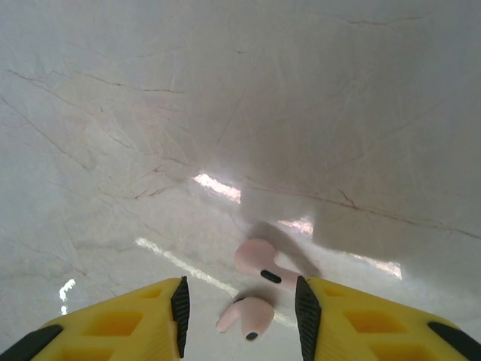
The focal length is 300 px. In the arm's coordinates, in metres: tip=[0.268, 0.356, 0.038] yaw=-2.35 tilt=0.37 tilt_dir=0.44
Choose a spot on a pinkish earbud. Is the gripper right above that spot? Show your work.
Pinkish earbud: at (254, 257)
Going straight down, the gripper lands at: (254, 268)
Error right in the image ≈ -0.001 m
Error up in the image ≈ 0.003 m
Image right, in the arm's axes = (cos(yaw), sin(yaw)) = (cos(-2.35), sin(-2.35)) = (-0.703, -0.711)
Image up, in the arm's axes = (-sin(yaw), cos(yaw)) = (0.711, -0.703)
Move = error right · image right + error up · image up = -0.001 · (-0.703, -0.711) + 0.003 · (0.711, -0.703) = (0.003, -0.001) m
Goal = tip + move = (0.268, 0.356) + (0.003, -0.001) = (0.271, 0.355) m
Length of the move = √(0.003² + (-0.001)²) = 0.003 m
Lined up (within 0.02 m)? 0.003 < 0.02, so yes
